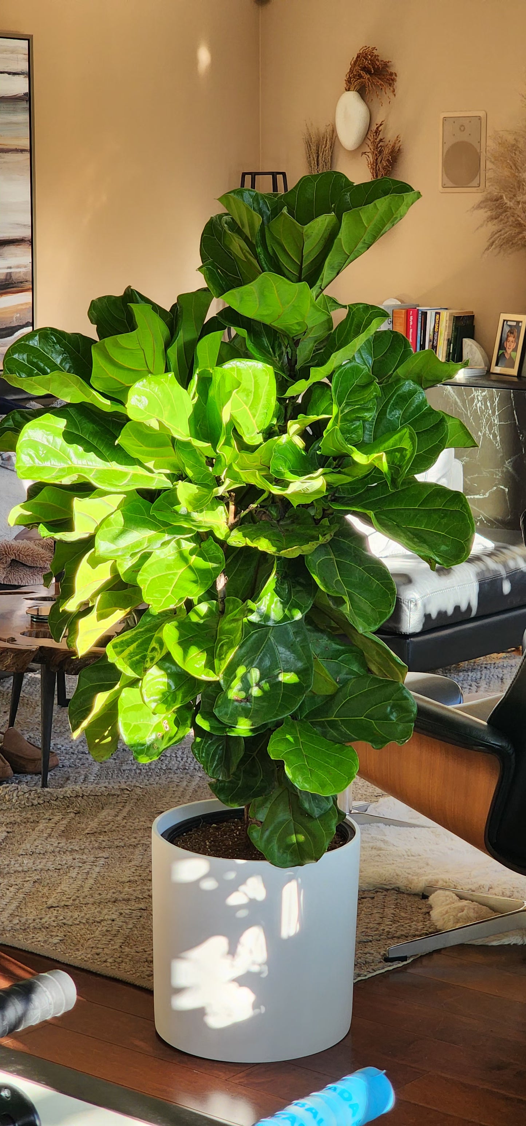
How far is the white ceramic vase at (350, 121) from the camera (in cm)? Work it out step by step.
Edges: (352, 90), (352, 151)
Real size ≈ 31.6 cm
Size in the image = 151 − 90 = 61 px
Focal length ≈ 1110 px
Depth = focal length × real size / size in the image = 1110 × 31.6 / 61 = 575.0 cm
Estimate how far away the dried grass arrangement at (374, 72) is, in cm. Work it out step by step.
Edges: (369, 46), (369, 99)
Real size ≈ 27.2 cm
Size in the image = 99 − 46 = 53 px
Depth = focal length × real size / size in the image = 1110 × 27.2 / 53 = 569.7 cm
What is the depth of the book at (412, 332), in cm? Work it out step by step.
Edges: (416, 307), (413, 352)
Real size ≈ 22.2 cm
Size in the image = √((416 − 413)² + (352 − 307)²) = 45 px
Depth = focal length × real size / size in the image = 1110 × 22.2 / 45 = 547.6 cm
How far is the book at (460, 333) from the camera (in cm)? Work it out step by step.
Edges: (464, 313), (459, 362)
Real size ≈ 24.3 cm
Size in the image = √((464 − 459)² + (362 − 313)²) = 49 px
Depth = focal length × real size / size in the image = 1110 × 24.3 / 49 = 550.5 cm
